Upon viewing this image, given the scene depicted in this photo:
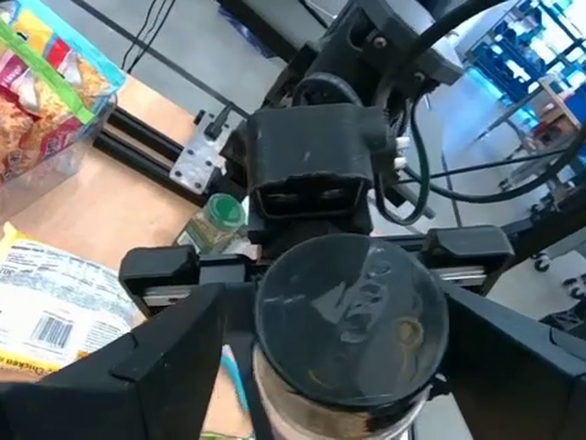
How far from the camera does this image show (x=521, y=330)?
74mm

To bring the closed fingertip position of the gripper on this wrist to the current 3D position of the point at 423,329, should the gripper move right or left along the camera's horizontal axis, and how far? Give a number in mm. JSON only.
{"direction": "right", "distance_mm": 19}

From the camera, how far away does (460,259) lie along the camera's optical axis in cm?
18.1

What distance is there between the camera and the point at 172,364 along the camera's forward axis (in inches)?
2.74

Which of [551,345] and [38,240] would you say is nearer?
[551,345]

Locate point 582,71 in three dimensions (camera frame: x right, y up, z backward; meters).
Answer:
(3.101, 1.587, -4.255)

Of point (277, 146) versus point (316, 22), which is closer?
point (277, 146)

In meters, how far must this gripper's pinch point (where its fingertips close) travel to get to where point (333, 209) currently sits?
0.070

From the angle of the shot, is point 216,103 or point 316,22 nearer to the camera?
point 316,22

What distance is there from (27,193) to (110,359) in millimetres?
416

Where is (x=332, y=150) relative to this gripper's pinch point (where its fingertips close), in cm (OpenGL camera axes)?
(0.7, 4.6, -4.2)

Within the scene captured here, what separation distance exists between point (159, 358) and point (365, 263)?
2.02 inches

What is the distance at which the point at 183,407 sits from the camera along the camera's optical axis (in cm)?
7.5

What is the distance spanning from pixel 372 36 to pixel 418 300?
6.01 inches

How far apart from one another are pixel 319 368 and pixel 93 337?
32.1 centimetres

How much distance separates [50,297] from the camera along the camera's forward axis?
33.3cm

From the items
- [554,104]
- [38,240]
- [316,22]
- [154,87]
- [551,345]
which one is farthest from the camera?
[554,104]

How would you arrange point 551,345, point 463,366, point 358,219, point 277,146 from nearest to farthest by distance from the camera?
point 551,345, point 463,366, point 277,146, point 358,219

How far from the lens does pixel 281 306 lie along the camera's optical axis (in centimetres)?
8.9

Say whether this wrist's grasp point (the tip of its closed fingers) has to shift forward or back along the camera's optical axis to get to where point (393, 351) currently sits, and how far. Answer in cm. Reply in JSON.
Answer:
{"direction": "back", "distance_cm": 2.8}

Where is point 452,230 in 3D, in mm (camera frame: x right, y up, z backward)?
(73, -5, -182)

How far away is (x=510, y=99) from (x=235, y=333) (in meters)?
5.494

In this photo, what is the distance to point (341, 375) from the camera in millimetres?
80

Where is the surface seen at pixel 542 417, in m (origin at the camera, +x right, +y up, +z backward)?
(0.041, -0.032, -0.064)

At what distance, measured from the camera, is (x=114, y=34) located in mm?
2130

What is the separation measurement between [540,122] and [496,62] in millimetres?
871

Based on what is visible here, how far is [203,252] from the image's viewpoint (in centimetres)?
44.4
